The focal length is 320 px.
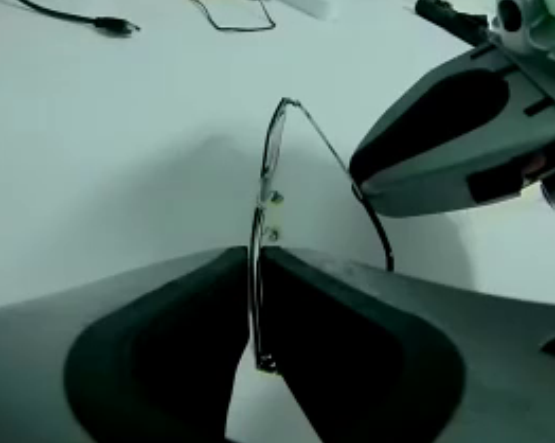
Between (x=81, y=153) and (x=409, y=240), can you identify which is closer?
(x=81, y=153)

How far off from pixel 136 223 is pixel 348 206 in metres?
0.136

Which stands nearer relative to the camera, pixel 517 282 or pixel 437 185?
pixel 437 185

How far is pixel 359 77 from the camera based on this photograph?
0.336 metres

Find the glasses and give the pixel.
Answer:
(265,191)

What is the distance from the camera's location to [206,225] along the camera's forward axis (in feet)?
0.605

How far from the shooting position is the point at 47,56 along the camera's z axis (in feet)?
0.668

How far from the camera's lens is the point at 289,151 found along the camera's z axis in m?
0.236

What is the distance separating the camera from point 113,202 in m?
0.171

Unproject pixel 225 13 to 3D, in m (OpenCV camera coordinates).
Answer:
(-0.065, -0.256, 0.338)

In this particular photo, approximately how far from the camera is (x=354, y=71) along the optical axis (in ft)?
1.125

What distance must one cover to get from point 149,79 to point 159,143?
73mm

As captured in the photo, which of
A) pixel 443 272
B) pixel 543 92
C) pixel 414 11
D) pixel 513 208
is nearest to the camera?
pixel 543 92

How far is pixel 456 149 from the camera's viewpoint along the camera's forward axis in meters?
0.130

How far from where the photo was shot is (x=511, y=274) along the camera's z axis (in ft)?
0.759

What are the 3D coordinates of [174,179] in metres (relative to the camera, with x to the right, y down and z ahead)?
(-0.063, -0.024, 0.192)

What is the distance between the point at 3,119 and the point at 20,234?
89 millimetres

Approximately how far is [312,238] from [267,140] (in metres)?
0.082
